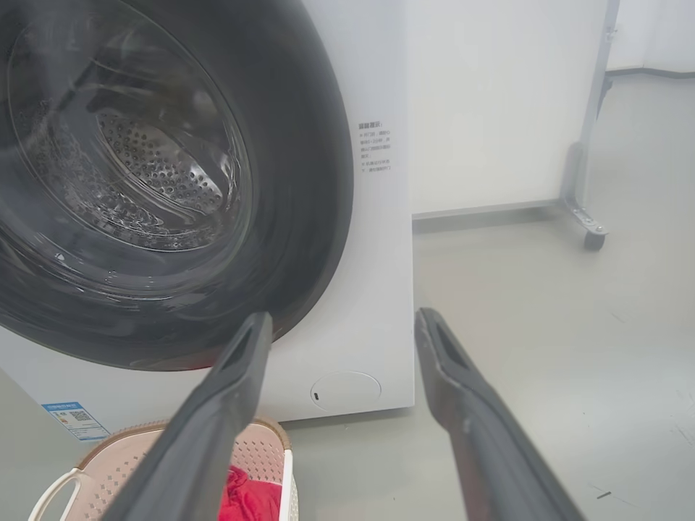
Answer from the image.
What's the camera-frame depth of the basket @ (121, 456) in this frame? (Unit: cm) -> Approx. 46 cm
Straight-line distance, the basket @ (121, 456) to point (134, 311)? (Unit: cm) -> Approx. 23 cm
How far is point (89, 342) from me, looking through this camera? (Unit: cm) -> Approx. 40 cm
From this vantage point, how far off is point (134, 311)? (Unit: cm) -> Approx. 40 cm
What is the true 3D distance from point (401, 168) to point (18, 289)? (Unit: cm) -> Approx. 42 cm
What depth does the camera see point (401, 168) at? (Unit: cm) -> Approx. 36 cm
